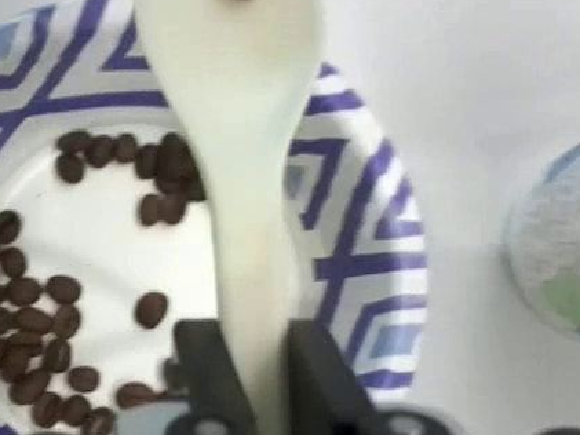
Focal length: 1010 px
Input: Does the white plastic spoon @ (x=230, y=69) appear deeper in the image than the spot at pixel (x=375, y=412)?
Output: Yes.
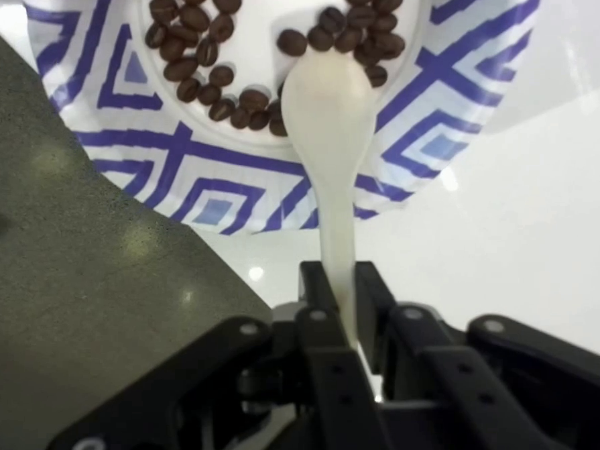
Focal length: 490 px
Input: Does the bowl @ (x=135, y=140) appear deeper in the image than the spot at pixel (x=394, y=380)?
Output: Yes.
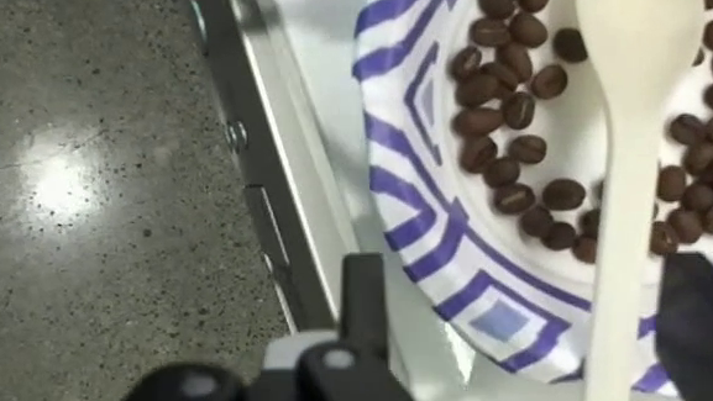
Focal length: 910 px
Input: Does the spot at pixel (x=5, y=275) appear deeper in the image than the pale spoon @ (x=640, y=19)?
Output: Yes.
